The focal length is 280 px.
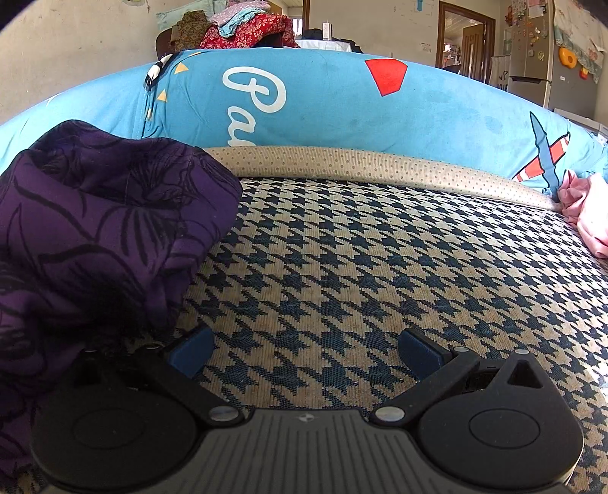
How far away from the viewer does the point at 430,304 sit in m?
0.167

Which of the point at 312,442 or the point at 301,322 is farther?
the point at 301,322

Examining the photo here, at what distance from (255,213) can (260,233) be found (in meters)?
0.032

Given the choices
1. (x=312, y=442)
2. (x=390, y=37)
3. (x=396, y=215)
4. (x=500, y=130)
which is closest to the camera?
(x=312, y=442)

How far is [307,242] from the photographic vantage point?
213mm

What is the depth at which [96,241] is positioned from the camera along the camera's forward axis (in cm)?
8.7

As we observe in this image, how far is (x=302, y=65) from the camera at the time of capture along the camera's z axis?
0.948ft

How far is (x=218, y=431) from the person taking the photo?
5.0cm

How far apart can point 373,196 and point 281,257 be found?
0.458ft

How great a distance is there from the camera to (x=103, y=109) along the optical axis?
0.285m

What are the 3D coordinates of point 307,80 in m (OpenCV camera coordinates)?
(0.003, -0.224, 0.294)

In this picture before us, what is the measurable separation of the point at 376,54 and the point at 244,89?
3.703 m

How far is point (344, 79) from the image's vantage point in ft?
0.965

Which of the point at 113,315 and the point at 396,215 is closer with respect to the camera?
the point at 113,315

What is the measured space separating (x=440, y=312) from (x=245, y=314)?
0.393ft

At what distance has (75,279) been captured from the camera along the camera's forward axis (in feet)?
0.272

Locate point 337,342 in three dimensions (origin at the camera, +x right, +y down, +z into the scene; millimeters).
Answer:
(17, 42, 147)

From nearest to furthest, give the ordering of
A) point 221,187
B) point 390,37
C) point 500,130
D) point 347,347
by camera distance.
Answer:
point 347,347
point 221,187
point 500,130
point 390,37

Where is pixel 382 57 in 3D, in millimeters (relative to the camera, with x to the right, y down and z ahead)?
(102, -276, 295)

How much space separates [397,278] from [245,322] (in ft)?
0.338

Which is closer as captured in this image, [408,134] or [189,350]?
[189,350]

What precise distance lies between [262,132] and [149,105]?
0.547 feet

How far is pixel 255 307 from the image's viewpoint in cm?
16.3
